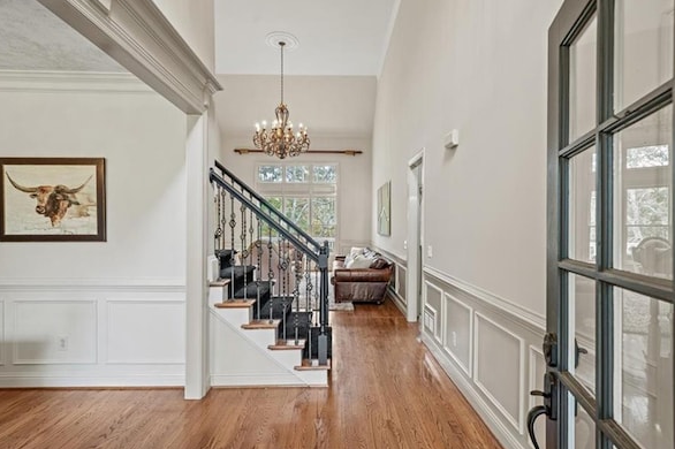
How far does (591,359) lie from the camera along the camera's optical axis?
34.5 inches

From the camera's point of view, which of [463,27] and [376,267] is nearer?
[463,27]

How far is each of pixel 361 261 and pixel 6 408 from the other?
4.83 m

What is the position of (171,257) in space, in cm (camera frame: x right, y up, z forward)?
(-142, -28, 328)

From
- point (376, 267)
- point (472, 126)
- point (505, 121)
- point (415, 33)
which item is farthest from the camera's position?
point (376, 267)

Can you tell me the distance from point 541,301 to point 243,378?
7.96ft

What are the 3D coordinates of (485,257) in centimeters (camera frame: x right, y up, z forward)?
(101, -22, 256)

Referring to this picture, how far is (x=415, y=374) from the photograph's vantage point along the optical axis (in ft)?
11.4

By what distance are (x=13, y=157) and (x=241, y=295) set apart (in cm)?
220

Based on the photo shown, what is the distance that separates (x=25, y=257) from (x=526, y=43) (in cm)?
406

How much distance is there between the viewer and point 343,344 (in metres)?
4.31

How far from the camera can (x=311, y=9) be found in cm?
590

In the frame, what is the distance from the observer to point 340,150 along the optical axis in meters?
10.0

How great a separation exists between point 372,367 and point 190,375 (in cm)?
163

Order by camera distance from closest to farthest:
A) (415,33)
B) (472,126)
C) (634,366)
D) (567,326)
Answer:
(634,366) < (567,326) < (472,126) < (415,33)

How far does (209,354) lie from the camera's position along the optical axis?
3157 millimetres

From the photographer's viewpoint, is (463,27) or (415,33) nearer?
(463,27)

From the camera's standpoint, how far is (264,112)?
9.23m

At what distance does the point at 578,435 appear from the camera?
92cm

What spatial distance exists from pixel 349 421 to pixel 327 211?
777cm

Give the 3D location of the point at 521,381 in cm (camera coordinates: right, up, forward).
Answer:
(103, -88, 209)

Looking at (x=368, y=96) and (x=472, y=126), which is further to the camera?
(x=368, y=96)

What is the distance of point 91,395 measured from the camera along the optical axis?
3.12m
